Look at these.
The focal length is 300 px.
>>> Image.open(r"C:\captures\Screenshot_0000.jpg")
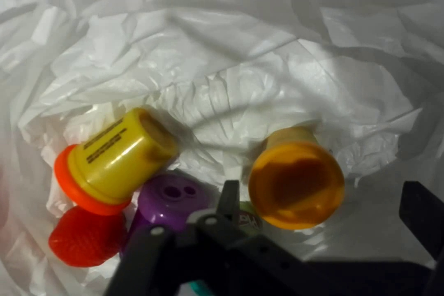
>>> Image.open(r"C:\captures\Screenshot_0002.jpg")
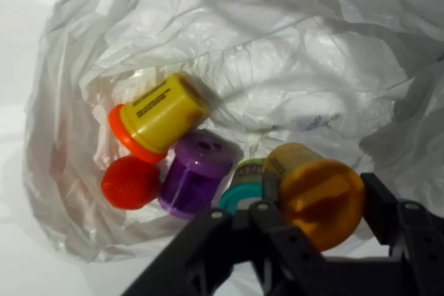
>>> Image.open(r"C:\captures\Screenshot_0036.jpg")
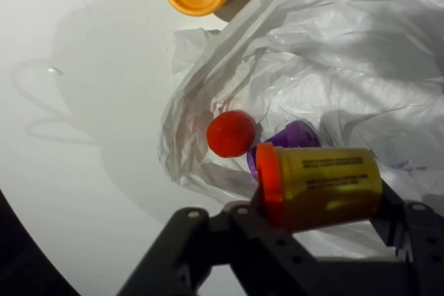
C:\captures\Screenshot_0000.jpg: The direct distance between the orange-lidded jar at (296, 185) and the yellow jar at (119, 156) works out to 10.0 centimeters.
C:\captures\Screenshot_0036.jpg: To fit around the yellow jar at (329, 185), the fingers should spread 3.9 centimeters.
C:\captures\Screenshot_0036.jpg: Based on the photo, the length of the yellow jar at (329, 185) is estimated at 5.8 centimeters.
